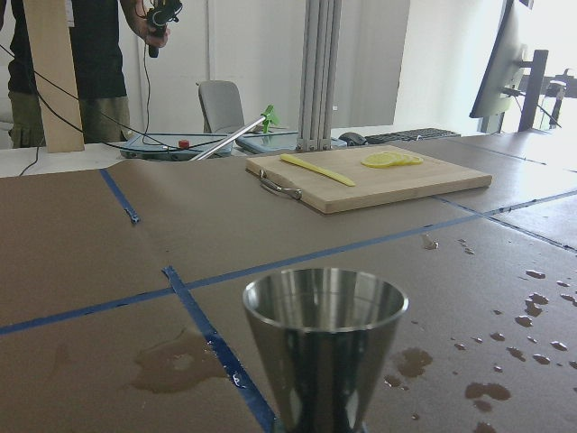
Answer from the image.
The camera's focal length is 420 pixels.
> Checking: how far is pixel 338,16 from my camera right now?
A) 757 millimetres
B) 1702 millimetres
C) 2553 millimetres
D) 1135 millimetres
A
> Which of these two is further from the camera: pixel 75,398, pixel 109,256?
A) pixel 75,398
B) pixel 109,256
B
> Estimate depth: pixel 219,192.
A) 978 millimetres
B) 587 millimetres
C) 352 millimetres
D) 1628 millimetres
B
> Let me know the depth of pixel 402,383.
A) 138 millimetres
B) 261 millimetres
B
> What's farther from the viewpoint: pixel 114,161 or pixel 140,363?
A) pixel 140,363
B) pixel 114,161
B
